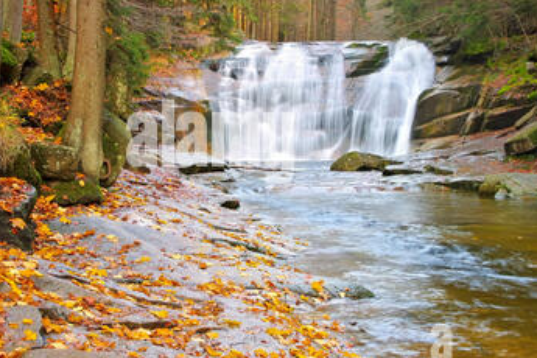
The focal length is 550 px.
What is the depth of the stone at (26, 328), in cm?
368.8
